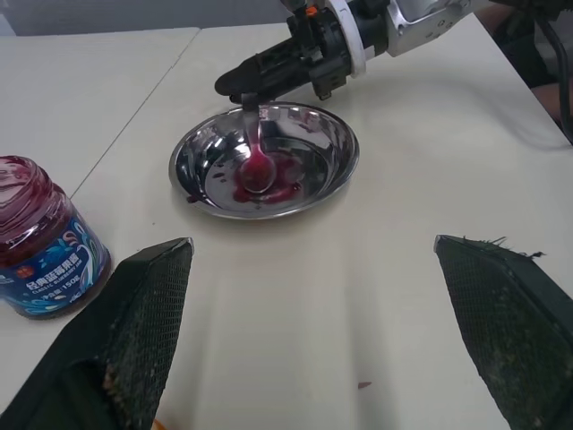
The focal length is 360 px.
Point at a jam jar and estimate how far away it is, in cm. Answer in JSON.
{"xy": [55, 262], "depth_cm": 18.1}
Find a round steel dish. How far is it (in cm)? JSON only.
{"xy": [311, 142], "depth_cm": 28.7}
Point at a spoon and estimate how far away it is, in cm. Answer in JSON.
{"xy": [257, 170], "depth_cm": 26.5}
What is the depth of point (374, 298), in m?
0.195
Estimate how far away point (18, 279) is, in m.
0.174
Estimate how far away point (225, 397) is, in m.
0.165
